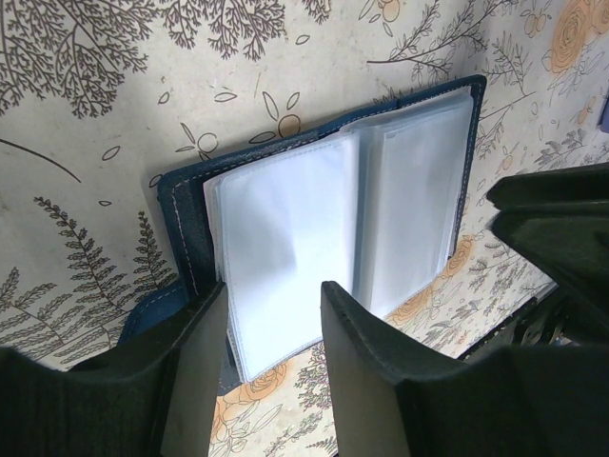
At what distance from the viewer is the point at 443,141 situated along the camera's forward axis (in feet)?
0.617

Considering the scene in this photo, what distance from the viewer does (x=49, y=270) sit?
0.112 m

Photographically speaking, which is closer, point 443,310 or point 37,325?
point 37,325

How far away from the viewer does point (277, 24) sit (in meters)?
0.126

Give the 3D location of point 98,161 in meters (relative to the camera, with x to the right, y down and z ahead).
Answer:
(-0.057, -0.018, 0.109)

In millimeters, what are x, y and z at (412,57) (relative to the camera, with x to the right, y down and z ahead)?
(44, -69, 169)

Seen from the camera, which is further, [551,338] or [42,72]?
[551,338]

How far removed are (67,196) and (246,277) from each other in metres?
0.066

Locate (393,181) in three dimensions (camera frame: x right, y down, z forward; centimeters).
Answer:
(3.6, -1.9, 17.1)

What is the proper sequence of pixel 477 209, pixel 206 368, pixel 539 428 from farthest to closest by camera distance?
pixel 477 209 → pixel 206 368 → pixel 539 428

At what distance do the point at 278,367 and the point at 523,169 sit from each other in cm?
20.2

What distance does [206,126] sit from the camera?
0.125 metres

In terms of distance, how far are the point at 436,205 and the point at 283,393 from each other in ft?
0.401

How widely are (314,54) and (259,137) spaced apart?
0.110ft

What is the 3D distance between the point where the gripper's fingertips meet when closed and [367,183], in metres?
0.056

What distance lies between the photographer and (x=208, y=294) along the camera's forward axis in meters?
0.122

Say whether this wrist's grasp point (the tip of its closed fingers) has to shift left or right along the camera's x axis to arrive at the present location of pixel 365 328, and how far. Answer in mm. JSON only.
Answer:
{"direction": "right", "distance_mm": 26}

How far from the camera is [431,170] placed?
188 mm

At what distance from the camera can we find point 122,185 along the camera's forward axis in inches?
4.56

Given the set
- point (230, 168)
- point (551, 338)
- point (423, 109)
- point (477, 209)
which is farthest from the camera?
point (551, 338)

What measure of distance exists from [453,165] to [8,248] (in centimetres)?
18.3

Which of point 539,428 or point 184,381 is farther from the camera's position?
point 184,381

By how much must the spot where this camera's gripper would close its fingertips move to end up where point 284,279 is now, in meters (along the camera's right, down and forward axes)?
(0.003, 0.000, 0.012)

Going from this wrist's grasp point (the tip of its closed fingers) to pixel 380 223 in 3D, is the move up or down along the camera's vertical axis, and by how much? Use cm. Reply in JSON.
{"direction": "up", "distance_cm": 2.2}

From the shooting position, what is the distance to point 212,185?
4.95 inches

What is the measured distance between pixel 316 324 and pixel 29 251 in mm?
117

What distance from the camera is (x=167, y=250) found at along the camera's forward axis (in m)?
0.134
